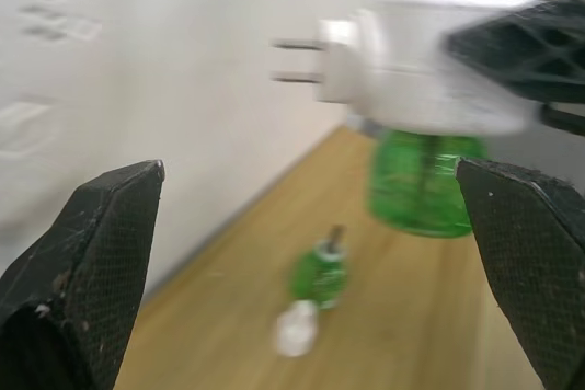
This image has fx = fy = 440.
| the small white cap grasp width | 3.0 cm |
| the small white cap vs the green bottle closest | the green bottle |
